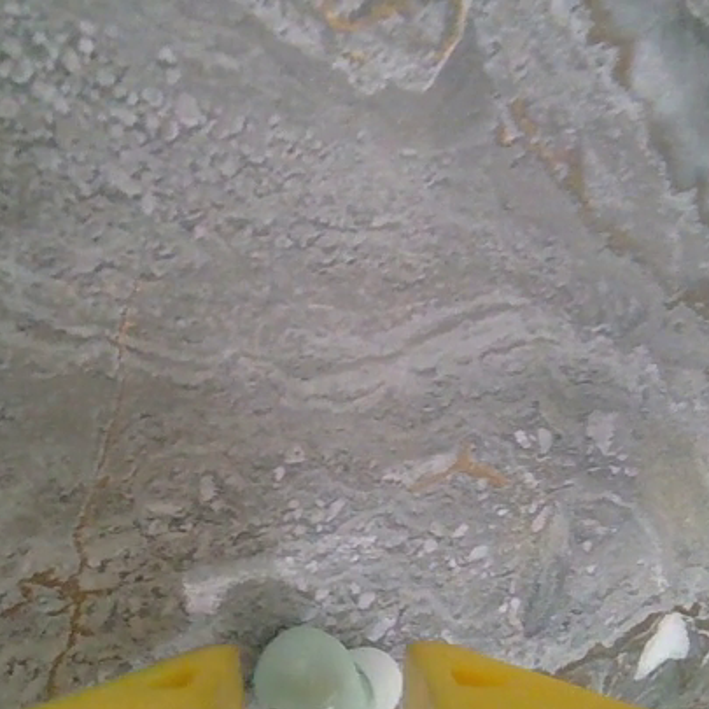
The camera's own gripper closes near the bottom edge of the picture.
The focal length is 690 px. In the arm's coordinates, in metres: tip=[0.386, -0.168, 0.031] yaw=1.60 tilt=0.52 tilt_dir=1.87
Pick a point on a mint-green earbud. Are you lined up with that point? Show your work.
Mint-green earbud: at (310, 688)
Where the gripper would land: (280, 633)
Error right in the picture ≈ 0.002 m
Error up in the picture ≈ -0.007 m
Picture right, in the arm's axes = (cos(yaw), sin(yaw)) = (cos(1.60), sin(1.60)) = (-0.029, 1.000)
Picture up, in the arm's axes = (-sin(yaw), cos(yaw)) = (-1.000, -0.029)
Move = error right * picture right + error up * picture up = 0.002 * (-0.029, 1.000) + (-0.007) * (-1.000, -0.029) = (0.007, 0.002) m
Goal = tip + move = (0.386, -0.168) + (0.007, 0.002) = (0.393, -0.166) m
Distance to move = sqrt(0.007^2 + 0.002^2) = 0.007 m
Lined up (within 0.02 m)? 0.007 < 0.02, so yes
